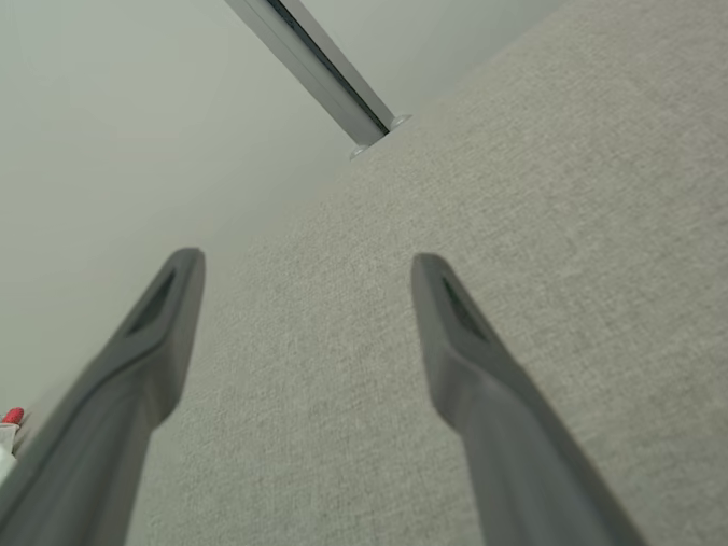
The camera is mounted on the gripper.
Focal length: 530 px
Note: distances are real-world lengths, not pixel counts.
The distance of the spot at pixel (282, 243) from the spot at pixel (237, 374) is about 120mm.
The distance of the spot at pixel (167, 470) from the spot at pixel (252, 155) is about 510mm.
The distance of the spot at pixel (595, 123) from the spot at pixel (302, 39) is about 481mm.
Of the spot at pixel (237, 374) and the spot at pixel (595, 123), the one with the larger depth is the spot at pixel (237, 374).
